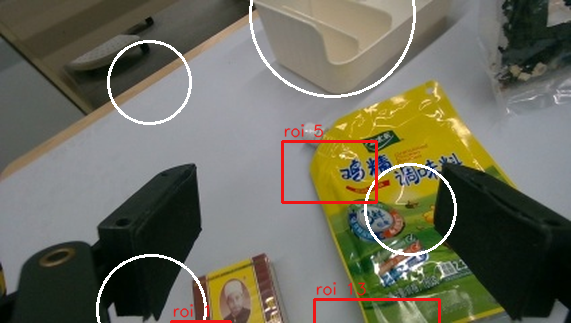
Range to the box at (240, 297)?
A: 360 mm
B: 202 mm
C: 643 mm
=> B
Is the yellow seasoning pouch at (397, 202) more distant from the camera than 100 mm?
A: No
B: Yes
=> B
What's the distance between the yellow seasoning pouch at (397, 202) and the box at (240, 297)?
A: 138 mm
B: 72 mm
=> A
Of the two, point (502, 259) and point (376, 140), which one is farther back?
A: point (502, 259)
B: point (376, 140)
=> B
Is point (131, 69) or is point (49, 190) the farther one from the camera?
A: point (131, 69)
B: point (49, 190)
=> A
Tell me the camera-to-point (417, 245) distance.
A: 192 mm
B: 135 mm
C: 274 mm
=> A
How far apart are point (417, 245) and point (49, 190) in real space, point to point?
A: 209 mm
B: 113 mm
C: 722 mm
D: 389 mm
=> D
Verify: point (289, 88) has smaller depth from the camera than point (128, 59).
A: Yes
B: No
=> A
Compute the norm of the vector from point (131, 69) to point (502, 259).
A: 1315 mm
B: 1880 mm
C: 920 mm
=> B
